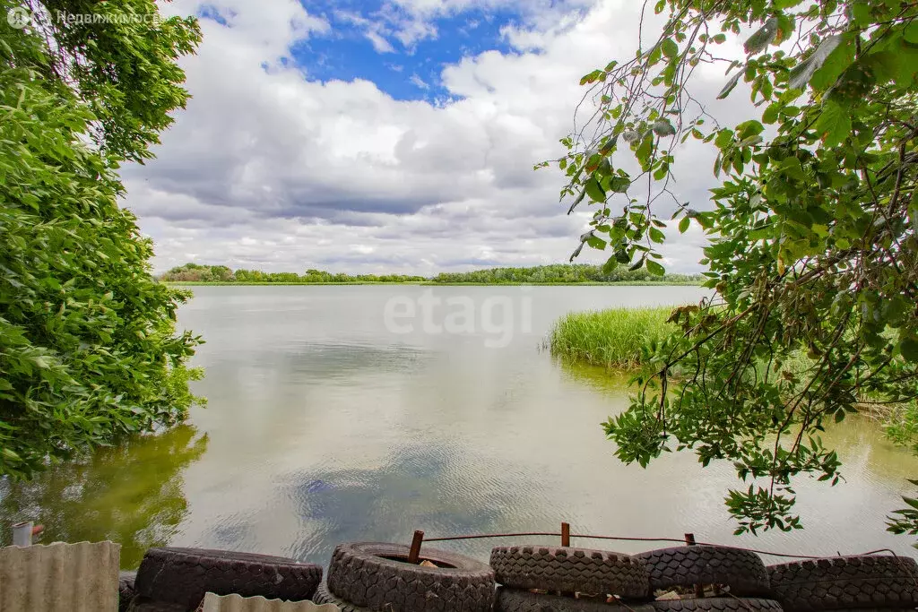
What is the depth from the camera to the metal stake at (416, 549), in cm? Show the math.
Edges: (419, 530), (413, 563)
Actual size parallel to the image plane ~ 18.5 cm
Apparent size = sqrt((419 - 413)**2 + (563 - 530)**2) = 34 px
Focal length ~ 480 px
Distance = focal length * actual size / apparent size = 480 * 18.5 / 34 = 261.2 cm
